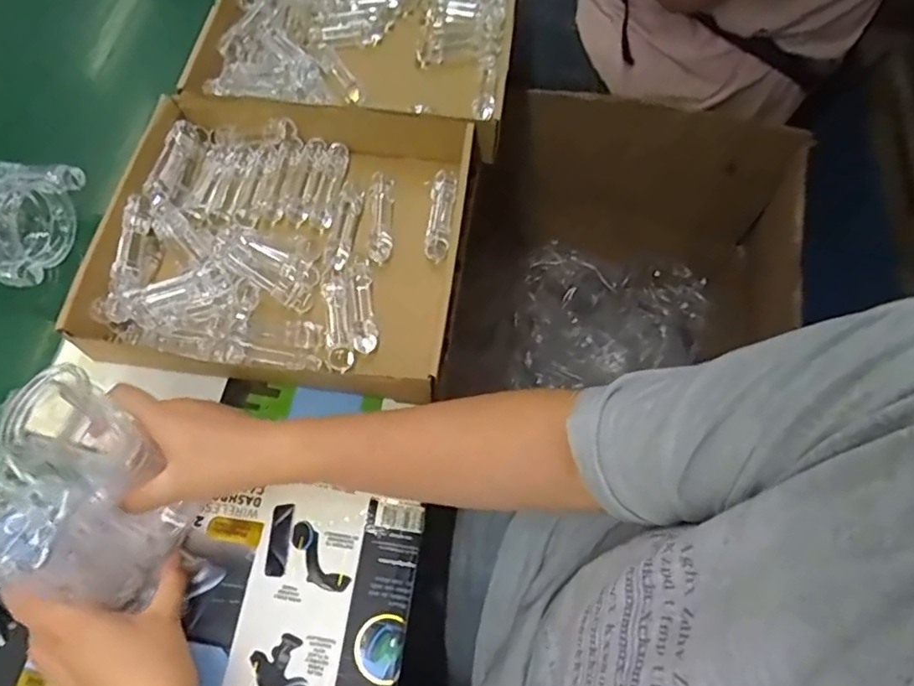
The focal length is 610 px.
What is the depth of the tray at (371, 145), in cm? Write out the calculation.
Edges: (103, 218), (456, 263)
Physical size ≈ 32.6 cm
Size in pixels = √((456 - 103)² + (263 - 218)²) = 356 px
Depth = focal length × physical size / size in pixels = 610 × 32.6 / 356 = 55.9 cm
